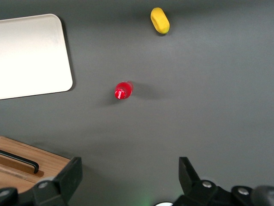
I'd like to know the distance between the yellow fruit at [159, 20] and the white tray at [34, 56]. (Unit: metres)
Approx. 0.468 m
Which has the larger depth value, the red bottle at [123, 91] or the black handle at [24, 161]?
The black handle
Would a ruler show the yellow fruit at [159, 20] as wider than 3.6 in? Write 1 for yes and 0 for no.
0
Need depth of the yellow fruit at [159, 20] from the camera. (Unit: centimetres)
Approx. 52.1 cm
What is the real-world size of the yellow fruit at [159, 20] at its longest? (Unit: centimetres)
Approx. 8.8 cm
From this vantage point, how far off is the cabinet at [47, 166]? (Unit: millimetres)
Approx. 603 mm
